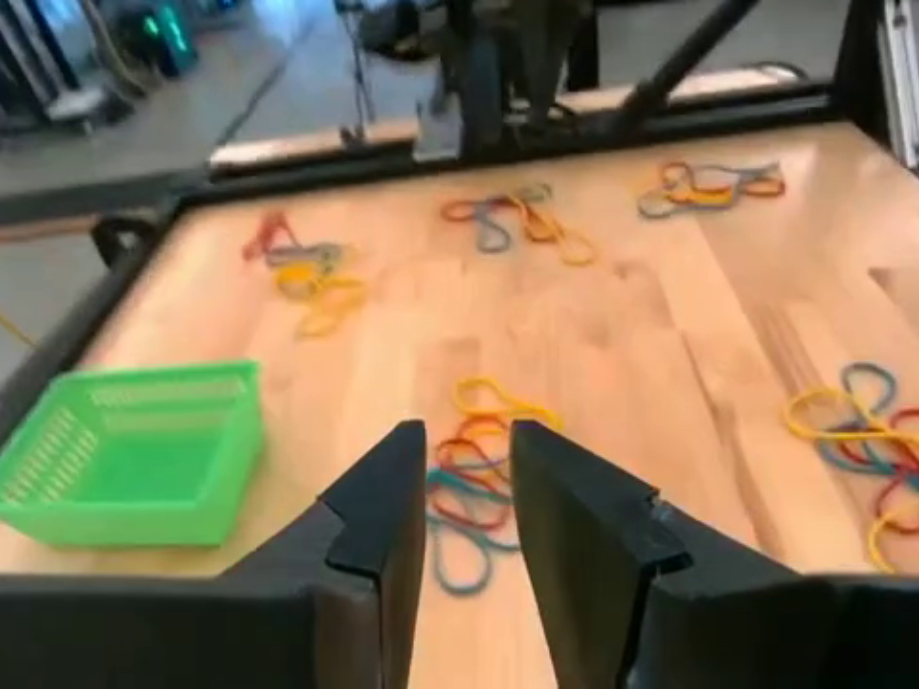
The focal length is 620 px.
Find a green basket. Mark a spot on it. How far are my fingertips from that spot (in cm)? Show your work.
Where the fingertips would meet: at (472, 459), depth ≈ 11.0 cm
Green basket: at (123, 467), depth ≈ 42.7 cm
Ahead = object depth − fingertip depth = 42.7 − 11.0 = 31.7 cm
Right of the fingertips ≈ -21.1 cm
Down from the fingertips ≈ 6.2 cm
Distance = √(ahead² + right² + down²) = √(31.7² + (-21.1)² + 6.2²) = 38.6 cm
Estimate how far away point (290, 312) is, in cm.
53.4
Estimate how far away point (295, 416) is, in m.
0.44
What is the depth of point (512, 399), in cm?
41.2
